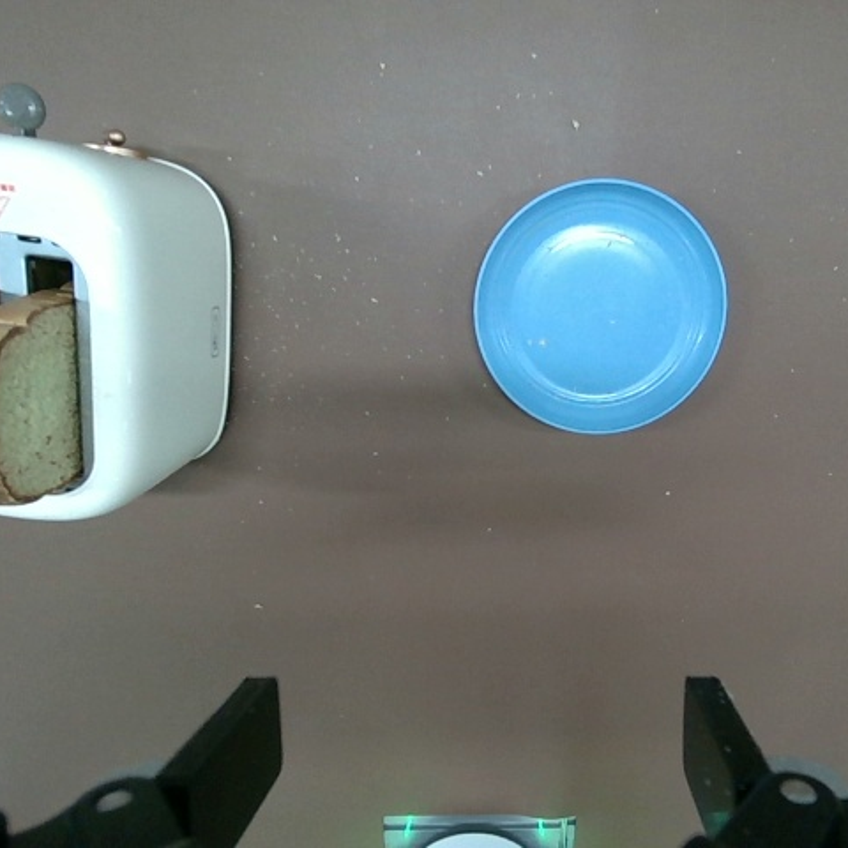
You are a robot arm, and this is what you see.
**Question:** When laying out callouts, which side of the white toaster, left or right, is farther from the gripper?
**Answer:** left

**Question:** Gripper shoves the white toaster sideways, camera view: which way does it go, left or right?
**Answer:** left

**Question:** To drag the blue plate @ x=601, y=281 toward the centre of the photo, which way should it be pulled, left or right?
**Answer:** left

